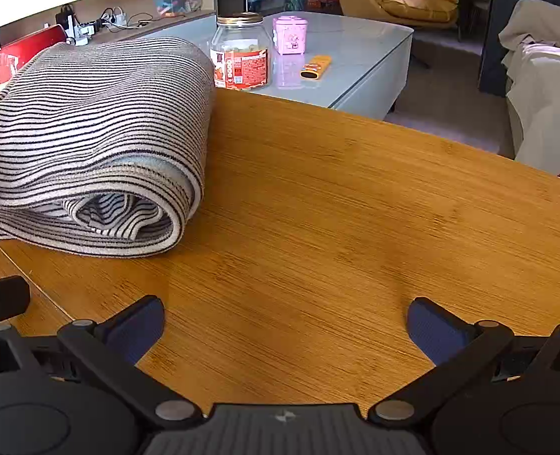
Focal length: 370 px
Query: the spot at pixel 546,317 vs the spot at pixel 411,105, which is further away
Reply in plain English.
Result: The farther one is the spot at pixel 411,105.
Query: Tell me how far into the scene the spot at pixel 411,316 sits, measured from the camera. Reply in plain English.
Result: It's 0.136 meters away.
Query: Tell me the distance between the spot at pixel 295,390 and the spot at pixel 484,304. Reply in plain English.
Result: 0.098 meters or so.
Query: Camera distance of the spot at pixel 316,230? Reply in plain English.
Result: The depth is 0.197 meters.
